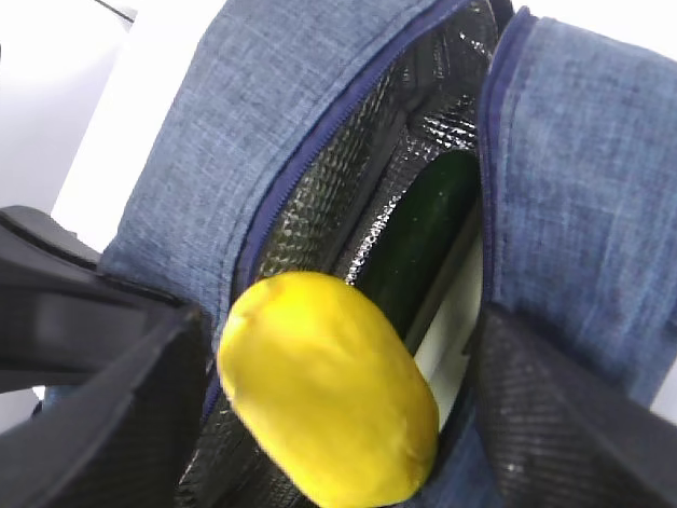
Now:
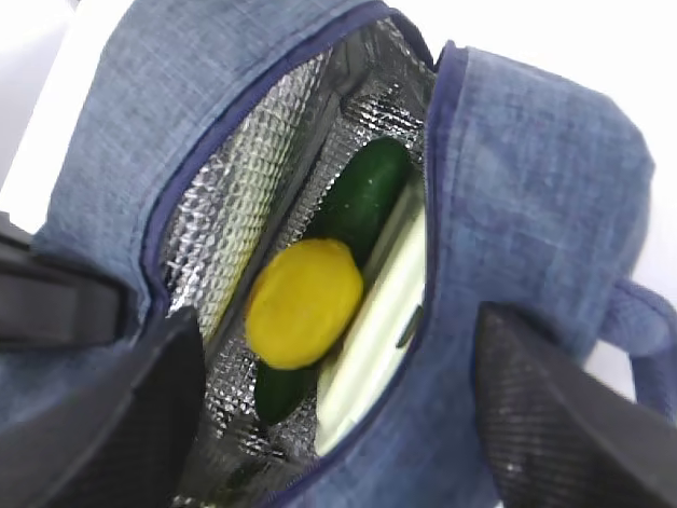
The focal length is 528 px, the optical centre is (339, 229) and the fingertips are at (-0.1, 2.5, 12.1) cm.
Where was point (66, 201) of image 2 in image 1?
[148, 206]
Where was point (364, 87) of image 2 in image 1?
[432, 101]
